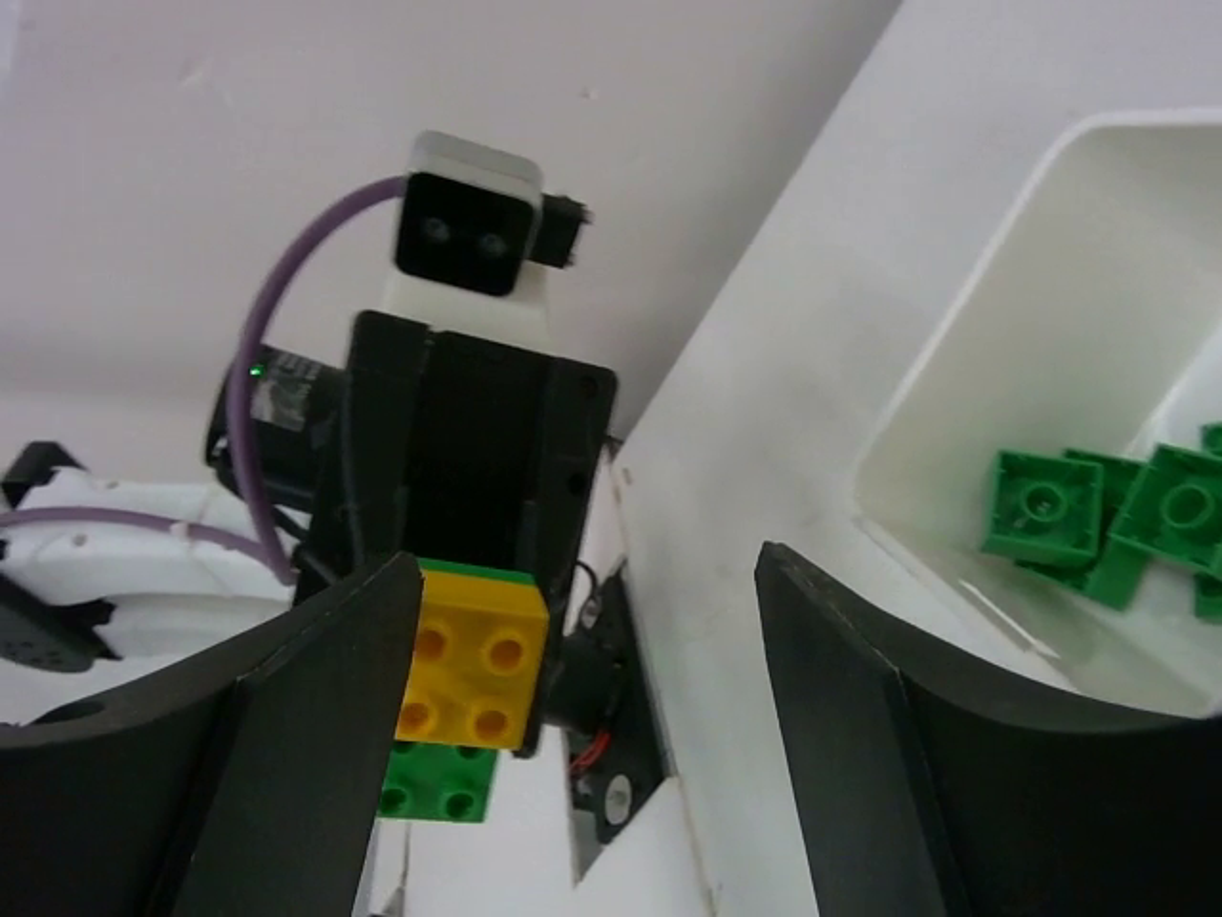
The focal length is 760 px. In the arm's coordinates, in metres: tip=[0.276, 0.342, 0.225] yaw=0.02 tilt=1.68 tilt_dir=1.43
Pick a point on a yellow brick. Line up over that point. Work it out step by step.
Yellow brick: at (482, 635)
Going straight down, the gripper lands at: (1183, 816)
Error right in the image ~ -0.028 m
Error up in the image ~ -0.002 m
Image right, in the arm's axes = (cos(yaw), sin(yaw)) = (cos(0.02), sin(0.02)) = (1.000, 0.020)
Image up, in the arm's axes = (-sin(yaw), cos(yaw)) = (-0.020, 1.000)
Move = error right * image right + error up * image up = -0.028 * (1.000, 0.020) + (-0.002) * (-0.020, 1.000) = (-0.028, -0.003) m
New position = tip + move = (0.276, 0.342) + (-0.028, -0.003) = (0.248, 0.339) m
Length of the move = sqrt((-0.028)**2 + (-0.003)**2) = 0.028 m
Lined up before the move (within 0.02 m)? 0.028 >= 0.02, so no
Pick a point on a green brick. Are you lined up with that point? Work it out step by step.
Green brick: at (1045, 514)
Going straight down, the gripper lands at: (1183, 816)
Error right in the image ~ 0.029 m, after correcting for the viewing angle (in raw pixels, the point is left of the landing spot)
Error up in the image ~ 0.078 m
Image right, in the arm's axes = (cos(yaw), sin(yaw)) = (cos(0.02), sin(0.02)) = (1.000, 0.020)
Image up, in the arm's axes = (-sin(yaw), cos(yaw)) = (-0.020, 1.000)
Move = error right * image right + error up * image up = 0.029 * (1.000, 0.020) + 0.078 * (-0.020, 1.000) = (0.027, 0.079) m
New position = tip + move = (0.276, 0.342) + (0.027, 0.079) = (0.303, 0.421) m
Length of the move = sqrt(0.027**2 + 0.079**2) = 0.083 m
Lined up (within 0.02 m)? 0.083 >= 0.02, so no
